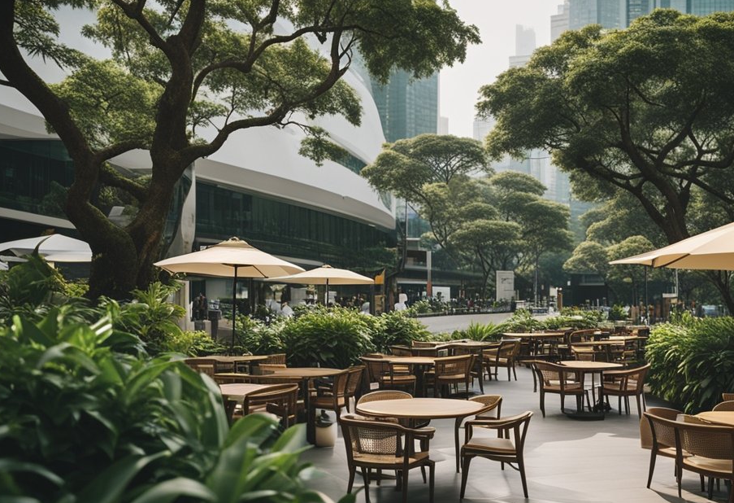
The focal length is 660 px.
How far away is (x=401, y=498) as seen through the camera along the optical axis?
6.10 meters

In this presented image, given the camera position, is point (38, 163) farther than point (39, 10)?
Yes

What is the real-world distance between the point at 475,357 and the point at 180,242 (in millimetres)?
9314

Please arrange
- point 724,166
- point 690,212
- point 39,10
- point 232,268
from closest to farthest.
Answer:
point 232,268, point 39,10, point 724,166, point 690,212

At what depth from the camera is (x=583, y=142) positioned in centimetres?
2019

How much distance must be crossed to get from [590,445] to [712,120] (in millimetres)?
15505

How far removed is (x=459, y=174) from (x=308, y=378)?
43998 millimetres

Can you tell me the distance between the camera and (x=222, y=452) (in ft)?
5.67

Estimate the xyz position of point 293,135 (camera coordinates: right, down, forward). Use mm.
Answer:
(-6000, -9376, 53925)

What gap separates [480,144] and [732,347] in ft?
138

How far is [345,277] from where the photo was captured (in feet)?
52.6

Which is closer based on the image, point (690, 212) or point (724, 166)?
point (724, 166)

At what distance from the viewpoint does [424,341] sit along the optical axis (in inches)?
590

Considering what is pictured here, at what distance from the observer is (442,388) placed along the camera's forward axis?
1233 cm

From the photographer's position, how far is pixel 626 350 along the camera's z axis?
15784 mm

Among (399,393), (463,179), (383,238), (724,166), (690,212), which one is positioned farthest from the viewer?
(383,238)

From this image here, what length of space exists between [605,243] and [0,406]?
2388 inches

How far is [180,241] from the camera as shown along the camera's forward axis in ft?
61.3

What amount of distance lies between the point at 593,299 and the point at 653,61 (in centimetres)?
5388

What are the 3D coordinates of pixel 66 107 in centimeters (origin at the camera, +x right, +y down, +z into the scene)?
(-485, -231, 1075)

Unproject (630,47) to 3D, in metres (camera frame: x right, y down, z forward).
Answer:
(6.91, -5.33, 17.47)

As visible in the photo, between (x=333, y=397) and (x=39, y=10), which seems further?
(x=39, y=10)

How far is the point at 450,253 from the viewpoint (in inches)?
2113
